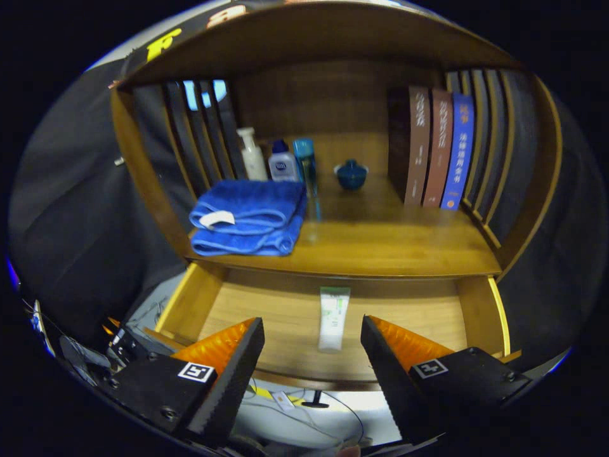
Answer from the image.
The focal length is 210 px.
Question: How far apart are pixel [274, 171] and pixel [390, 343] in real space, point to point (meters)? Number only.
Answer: 0.429

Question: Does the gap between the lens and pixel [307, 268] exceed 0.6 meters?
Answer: nope

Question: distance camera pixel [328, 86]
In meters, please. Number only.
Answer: 0.365

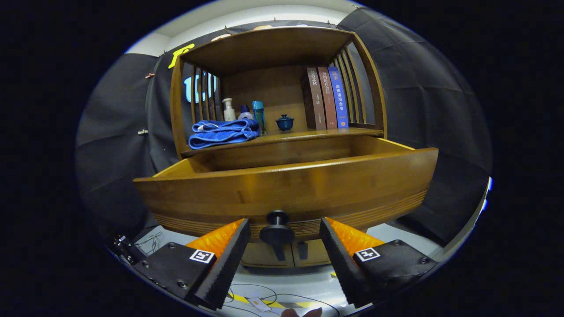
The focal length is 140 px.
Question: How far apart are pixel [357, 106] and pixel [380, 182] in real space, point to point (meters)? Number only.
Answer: 0.369

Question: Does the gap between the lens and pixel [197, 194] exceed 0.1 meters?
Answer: yep

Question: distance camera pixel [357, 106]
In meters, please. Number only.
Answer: 0.399

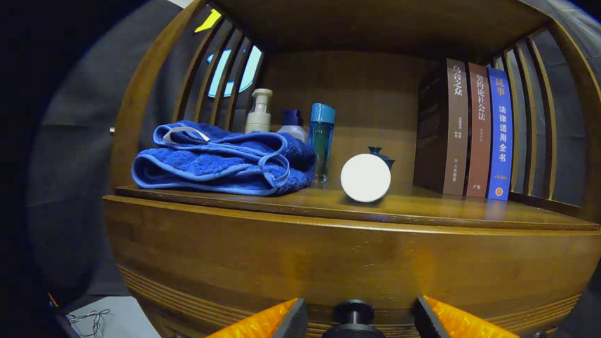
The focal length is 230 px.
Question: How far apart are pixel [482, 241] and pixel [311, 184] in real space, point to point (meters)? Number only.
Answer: 0.227

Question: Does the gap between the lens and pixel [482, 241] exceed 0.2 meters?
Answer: nope

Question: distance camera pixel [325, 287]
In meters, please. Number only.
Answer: 0.127

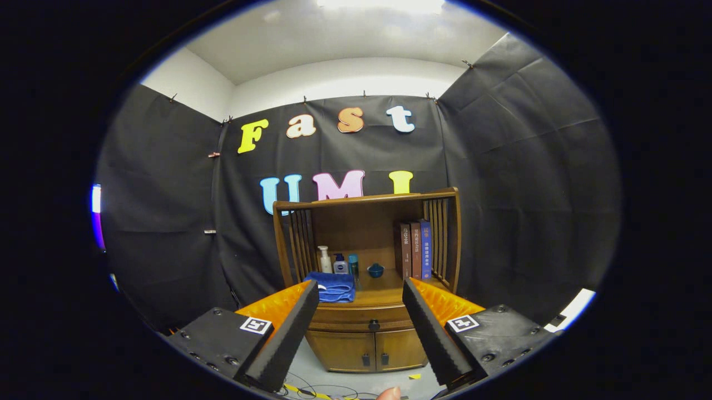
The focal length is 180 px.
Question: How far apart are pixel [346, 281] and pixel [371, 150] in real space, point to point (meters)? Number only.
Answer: 0.987

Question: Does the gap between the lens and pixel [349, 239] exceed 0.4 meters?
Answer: yep

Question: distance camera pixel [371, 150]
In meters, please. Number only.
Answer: 1.220

